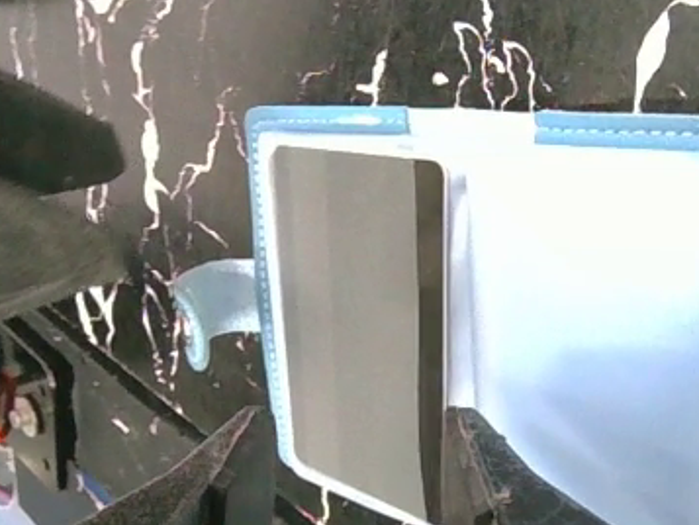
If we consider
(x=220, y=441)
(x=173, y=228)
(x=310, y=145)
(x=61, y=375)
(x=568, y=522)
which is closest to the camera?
(x=568, y=522)

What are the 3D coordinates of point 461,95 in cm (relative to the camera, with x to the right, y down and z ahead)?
(2.4, -3.5, 18.2)

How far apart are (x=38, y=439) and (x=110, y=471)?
0.162 ft

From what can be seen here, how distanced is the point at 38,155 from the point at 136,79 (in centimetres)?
5.5

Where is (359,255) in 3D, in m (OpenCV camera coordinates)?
(0.003, -0.001, 0.198)

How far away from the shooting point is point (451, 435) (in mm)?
136

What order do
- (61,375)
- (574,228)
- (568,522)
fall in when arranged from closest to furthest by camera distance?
1. (568,522)
2. (574,228)
3. (61,375)

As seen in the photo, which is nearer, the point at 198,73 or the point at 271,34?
the point at 271,34

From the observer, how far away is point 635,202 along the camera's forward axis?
0.15 meters

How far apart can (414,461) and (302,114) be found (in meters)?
0.09

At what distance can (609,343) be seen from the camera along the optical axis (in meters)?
0.15

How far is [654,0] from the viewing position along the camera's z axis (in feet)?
0.48

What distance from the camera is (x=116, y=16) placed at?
273mm

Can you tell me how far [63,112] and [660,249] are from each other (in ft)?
0.51

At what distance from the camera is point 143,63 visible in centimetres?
26.7

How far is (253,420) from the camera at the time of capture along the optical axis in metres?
0.14

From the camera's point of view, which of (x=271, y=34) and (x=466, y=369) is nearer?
(x=466, y=369)

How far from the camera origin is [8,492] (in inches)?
17.59

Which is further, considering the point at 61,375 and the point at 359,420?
the point at 61,375

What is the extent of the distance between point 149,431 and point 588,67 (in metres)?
0.23

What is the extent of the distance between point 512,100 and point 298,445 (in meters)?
0.11

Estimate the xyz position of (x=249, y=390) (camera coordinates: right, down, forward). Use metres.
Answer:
(-0.030, 0.040, 0.263)

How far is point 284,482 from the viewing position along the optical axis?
261mm
